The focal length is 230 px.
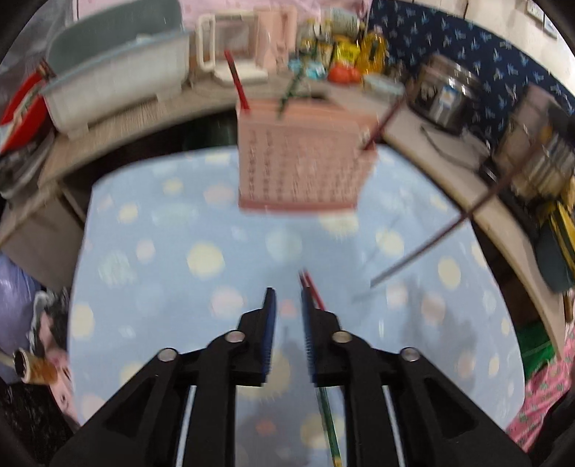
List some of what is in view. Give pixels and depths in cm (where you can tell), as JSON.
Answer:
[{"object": "loose red chopsticks", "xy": [313, 292]}, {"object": "green chopstick", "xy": [329, 418]}, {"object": "tabletop", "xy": [171, 254], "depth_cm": 26.5}]

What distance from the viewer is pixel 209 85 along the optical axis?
0.488 metres

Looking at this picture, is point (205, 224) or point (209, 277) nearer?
point (209, 277)

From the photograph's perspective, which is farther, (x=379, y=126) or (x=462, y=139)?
(x=462, y=139)

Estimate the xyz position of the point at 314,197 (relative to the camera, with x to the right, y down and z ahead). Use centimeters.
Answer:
(3.8, -5.1, 31.3)

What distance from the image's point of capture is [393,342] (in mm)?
227

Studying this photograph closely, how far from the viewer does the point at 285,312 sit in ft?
0.791

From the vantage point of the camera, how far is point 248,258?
10.91 inches

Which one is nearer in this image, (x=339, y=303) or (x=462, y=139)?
(x=339, y=303)

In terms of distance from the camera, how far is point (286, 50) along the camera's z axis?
1.804ft

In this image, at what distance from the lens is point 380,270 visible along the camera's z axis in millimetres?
287

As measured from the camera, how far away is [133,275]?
239 mm

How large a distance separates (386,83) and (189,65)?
64.4cm

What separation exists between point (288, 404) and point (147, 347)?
163mm

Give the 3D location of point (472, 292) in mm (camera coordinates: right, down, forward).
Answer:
(310, 99, 274)

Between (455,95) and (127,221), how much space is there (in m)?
0.922

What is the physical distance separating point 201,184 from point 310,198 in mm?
180

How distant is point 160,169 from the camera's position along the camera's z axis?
1.193ft
